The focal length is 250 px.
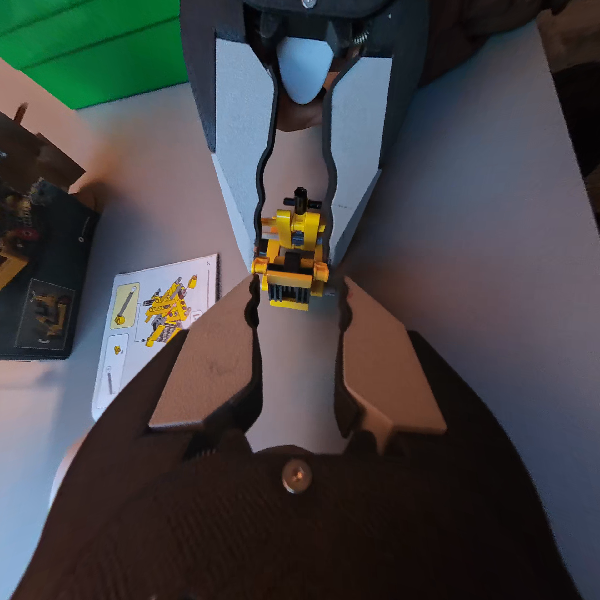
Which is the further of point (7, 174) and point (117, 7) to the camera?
point (117, 7)

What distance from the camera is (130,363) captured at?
194mm

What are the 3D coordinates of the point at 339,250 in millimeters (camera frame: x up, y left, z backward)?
(28, -22, -143)

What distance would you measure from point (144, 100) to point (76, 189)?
0.13 metres

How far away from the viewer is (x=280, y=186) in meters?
0.21

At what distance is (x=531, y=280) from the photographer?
5.69 inches

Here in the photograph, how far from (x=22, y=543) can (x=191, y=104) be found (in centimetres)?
39.8

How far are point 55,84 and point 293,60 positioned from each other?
34.5 cm

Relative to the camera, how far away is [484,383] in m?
0.14

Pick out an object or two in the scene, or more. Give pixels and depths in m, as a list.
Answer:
- open instruction booklet (156, 318): 0.201 m
- model (292, 269): 0.137 m
- black set box (39, 276): 0.200 m
- green bin (81, 48): 0.246 m

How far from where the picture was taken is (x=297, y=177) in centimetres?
20.5

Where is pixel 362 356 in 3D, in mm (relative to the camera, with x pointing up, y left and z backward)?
(-18, -20, -82)

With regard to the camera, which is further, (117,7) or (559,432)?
(117,7)

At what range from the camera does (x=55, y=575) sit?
1.61 inches

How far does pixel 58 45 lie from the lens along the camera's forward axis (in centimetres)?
24.4

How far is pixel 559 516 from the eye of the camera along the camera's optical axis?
0.12m

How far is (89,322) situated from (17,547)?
0.16 m
